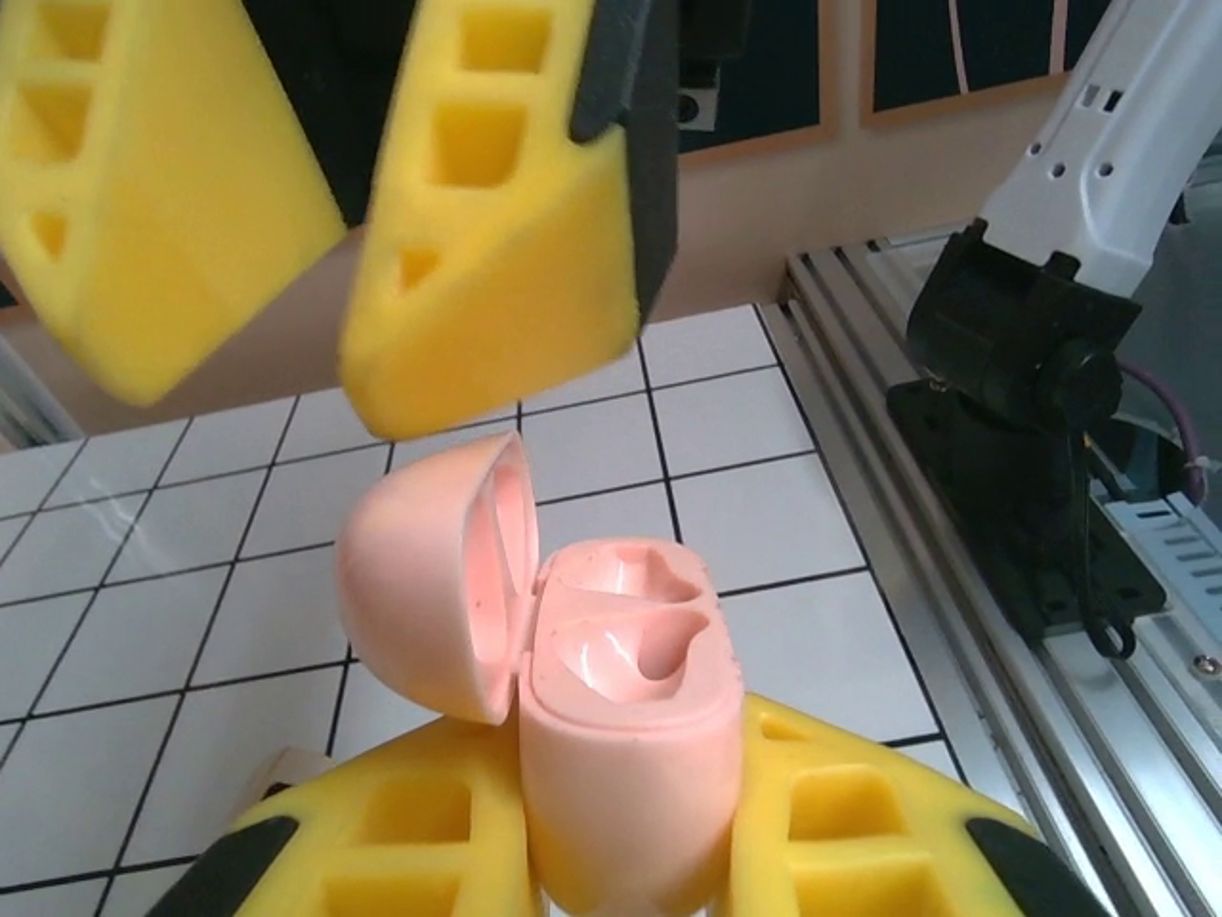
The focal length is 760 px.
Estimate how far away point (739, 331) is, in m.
0.607
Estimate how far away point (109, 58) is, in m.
0.088
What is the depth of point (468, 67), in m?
0.086
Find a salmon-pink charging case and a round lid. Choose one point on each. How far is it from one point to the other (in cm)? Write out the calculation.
Salmon-pink charging case: at (608, 639), depth ≈ 7.2 cm
Round lid: at (440, 545), depth ≈ 6.5 cm
Difference across the image ≈ 1.7 cm
Depth difference = 7.2 - 6.5 = 0.7 cm
Distance = sqrt(difference across the image^2 + depth difference^2) = sqrt(1.7^2 + 0.7^2) = 1.8 cm
